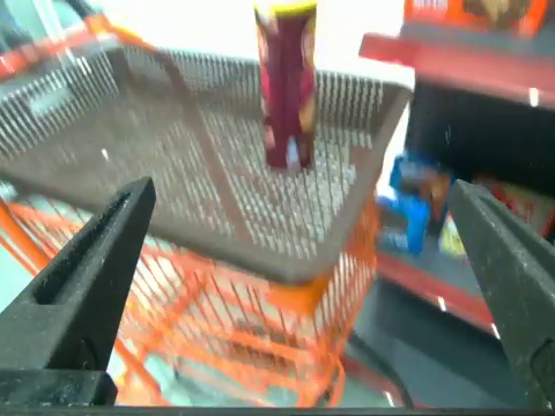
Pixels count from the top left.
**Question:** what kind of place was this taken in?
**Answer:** It looks like a store aisle, with a shopping cart next to stocked shelves.

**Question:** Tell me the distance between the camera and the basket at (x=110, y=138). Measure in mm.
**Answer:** Roughly 596 mm.

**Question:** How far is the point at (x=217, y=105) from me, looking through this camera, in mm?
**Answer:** The depth is 623 mm.

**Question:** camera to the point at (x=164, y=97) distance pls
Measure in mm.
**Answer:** About 648 mm.

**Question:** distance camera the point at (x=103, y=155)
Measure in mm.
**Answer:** It's about 570 mm away.

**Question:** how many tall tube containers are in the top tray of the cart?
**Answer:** one

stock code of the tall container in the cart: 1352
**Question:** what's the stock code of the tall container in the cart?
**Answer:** Its stock code is 1352.

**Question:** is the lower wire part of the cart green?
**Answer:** no, it's orange

